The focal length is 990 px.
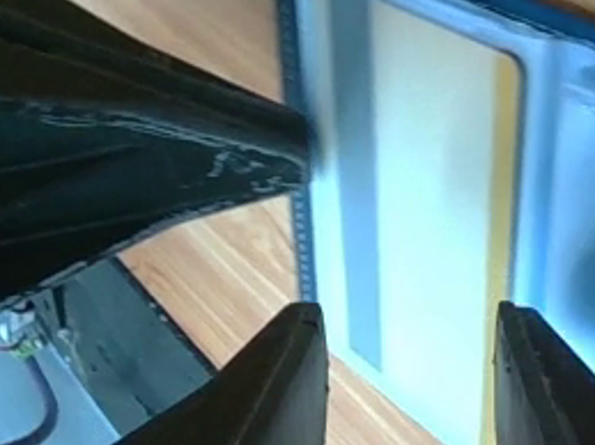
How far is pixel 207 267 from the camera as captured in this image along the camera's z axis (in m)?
0.309

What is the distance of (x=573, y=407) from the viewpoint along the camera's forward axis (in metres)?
0.096

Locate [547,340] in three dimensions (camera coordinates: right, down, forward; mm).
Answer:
(31, 14, 117)

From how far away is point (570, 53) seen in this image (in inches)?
5.37

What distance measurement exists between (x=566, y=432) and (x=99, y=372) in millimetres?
386

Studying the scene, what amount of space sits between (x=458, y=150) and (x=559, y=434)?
81 mm

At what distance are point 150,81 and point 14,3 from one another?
0.085ft

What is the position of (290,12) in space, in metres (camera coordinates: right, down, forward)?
(-0.001, -0.042, 0.195)

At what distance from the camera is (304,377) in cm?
12.2

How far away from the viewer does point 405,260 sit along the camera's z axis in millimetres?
191

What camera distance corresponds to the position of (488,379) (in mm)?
184

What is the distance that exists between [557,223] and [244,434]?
0.242 feet

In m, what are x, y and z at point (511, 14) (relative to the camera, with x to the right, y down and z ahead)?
(0.032, -0.031, 0.145)

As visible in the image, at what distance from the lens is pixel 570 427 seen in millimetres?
90

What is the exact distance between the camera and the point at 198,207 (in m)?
0.200

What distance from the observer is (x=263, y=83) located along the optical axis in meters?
0.231

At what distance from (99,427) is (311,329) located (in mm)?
392
